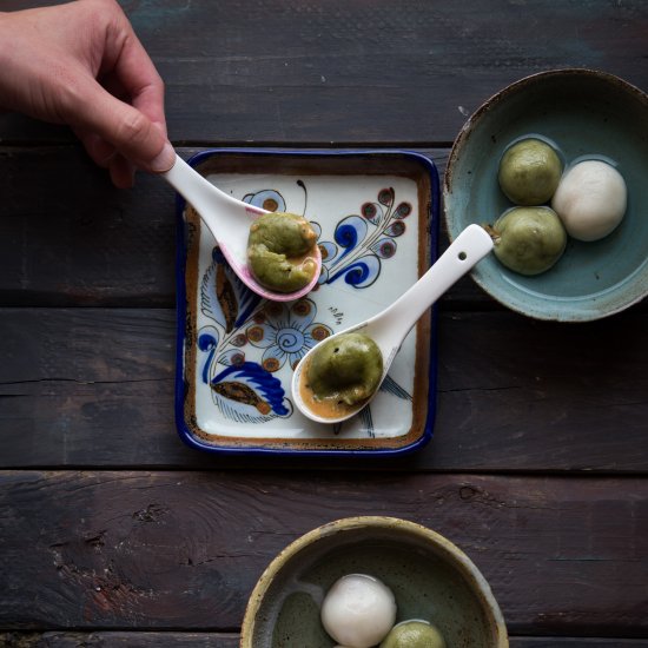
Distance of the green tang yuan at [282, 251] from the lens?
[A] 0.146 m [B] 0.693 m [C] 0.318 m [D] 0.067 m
B
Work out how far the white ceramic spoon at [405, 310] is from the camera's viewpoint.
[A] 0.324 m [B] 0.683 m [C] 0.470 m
B
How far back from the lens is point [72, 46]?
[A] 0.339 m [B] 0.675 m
B
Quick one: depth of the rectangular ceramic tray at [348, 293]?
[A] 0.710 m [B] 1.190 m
A
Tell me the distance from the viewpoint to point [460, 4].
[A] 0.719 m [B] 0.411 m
A
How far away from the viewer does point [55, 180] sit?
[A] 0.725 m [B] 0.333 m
A
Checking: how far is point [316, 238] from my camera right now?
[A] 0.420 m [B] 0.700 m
B
